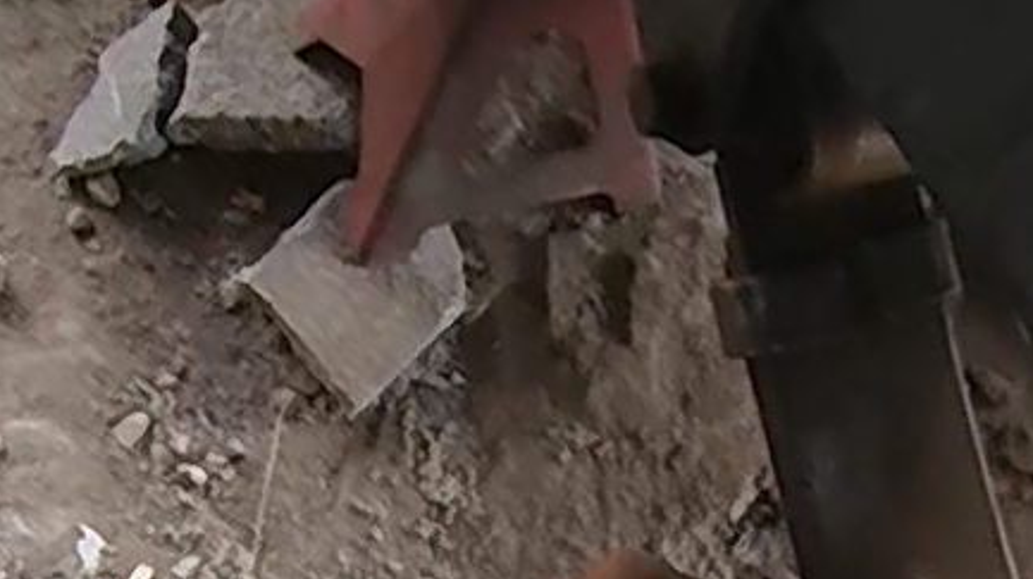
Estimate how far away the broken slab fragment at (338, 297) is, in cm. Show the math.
Opposite edges: (307, 367), (449, 227)
Real span ~ 11.2 cm
Span in the image = sqrt((449 - 307)**2 + (367 - 227)**2) = 199 px
Focal length ~ 1330 px
Depth = focal length * real span / span in the image = 1330 * 11.2 / 199 = 74.9 cm
